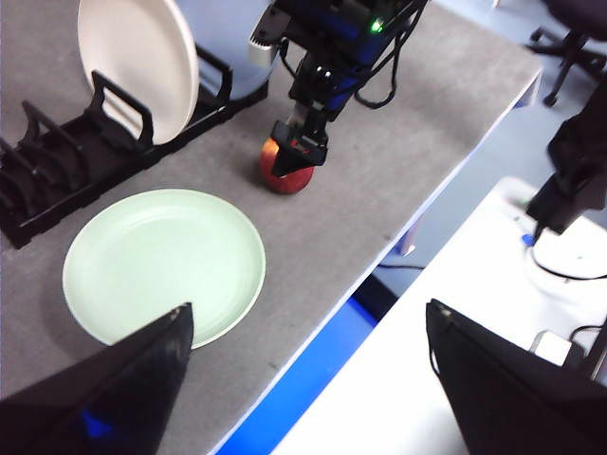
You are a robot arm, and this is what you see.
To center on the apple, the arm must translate left.
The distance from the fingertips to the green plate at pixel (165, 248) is thirty-nine centimetres.
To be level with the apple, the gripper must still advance forty-one centimetres.
